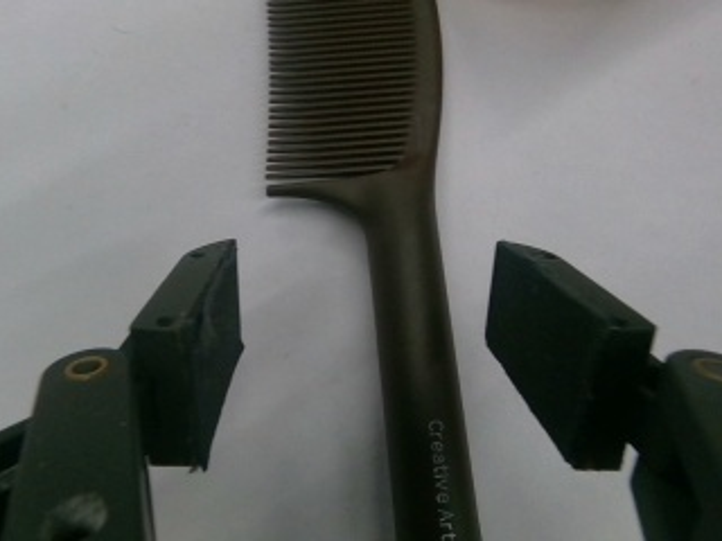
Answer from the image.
Is the point at [28, 192] out past 0.086 m from the camera? Answer yes or no. -> Yes
Give me the depth of the point at [267, 404]. Use m. A rough figure will do. -> 0.13 m
In this picture, how far from the camera is the point at [508, 120]? Use m. A rough figure will do. -> 0.15 m
If I'm looking through this camera, how far away is the point at [98, 251]? Use m. A rough figure will do. -> 0.13 m
How far away does the point at [242, 494] sit from the point where this was shot? Use m. A rough figure will do. -> 0.12 m
Any idea how far the point at [129, 98] is from the point at [267, 404]? Use m. A rough figure will do. -> 0.10 m
What's the length of the vector from the point at [98, 251] to the point at [28, 192]? Use m. A rough figure will do. -> 0.03 m
